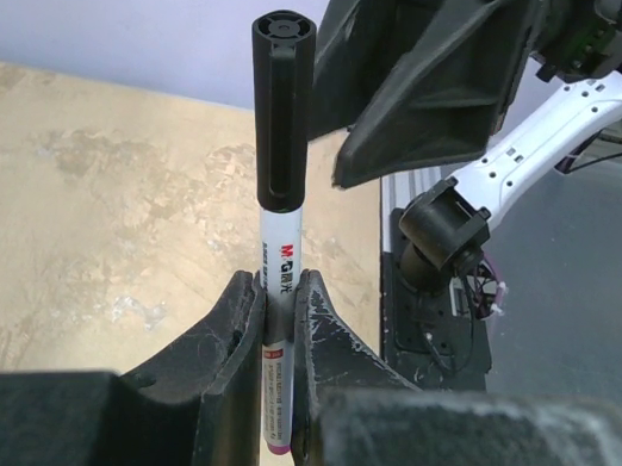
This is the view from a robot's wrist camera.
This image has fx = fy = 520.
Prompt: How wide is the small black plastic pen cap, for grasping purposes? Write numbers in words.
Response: One centimetre.

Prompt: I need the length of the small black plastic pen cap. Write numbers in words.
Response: Four centimetres.

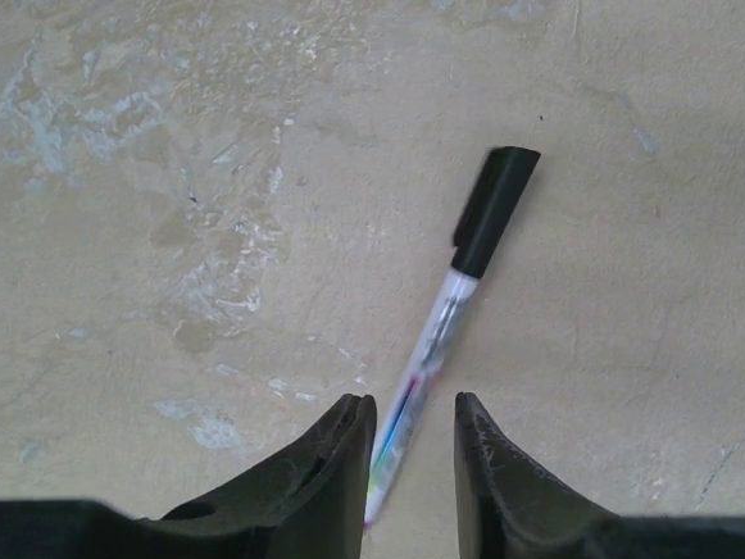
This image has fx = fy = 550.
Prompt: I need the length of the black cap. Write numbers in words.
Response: Four centimetres.

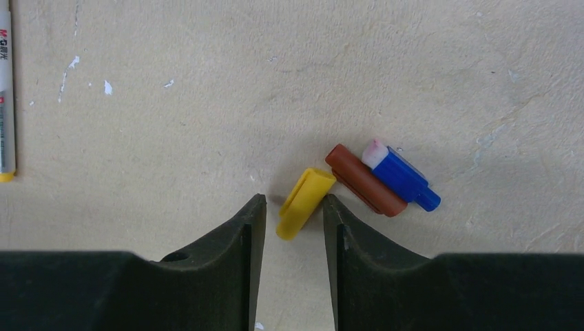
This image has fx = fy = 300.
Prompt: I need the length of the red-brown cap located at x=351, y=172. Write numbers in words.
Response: Four centimetres.

